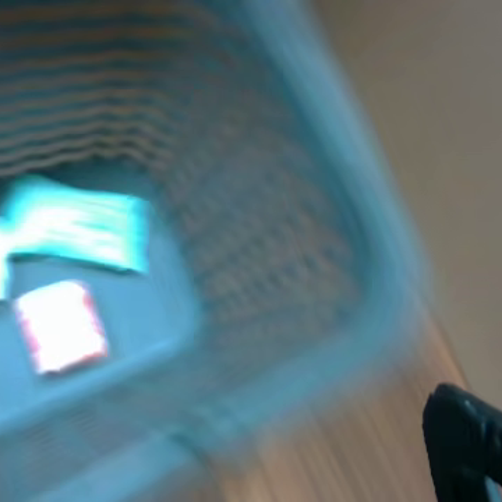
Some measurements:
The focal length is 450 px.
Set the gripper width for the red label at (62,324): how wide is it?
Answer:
approximately 70 mm
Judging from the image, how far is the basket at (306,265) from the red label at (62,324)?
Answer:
approximately 228 mm
